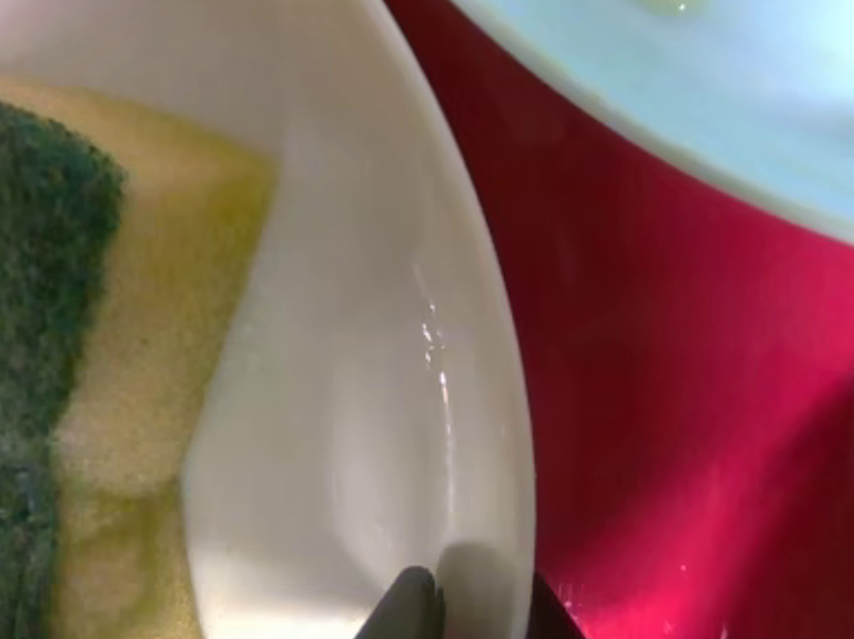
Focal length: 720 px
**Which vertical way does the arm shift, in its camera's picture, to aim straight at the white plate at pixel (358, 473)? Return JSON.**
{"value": "up"}

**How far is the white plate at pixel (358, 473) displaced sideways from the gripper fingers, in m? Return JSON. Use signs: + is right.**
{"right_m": -0.015}

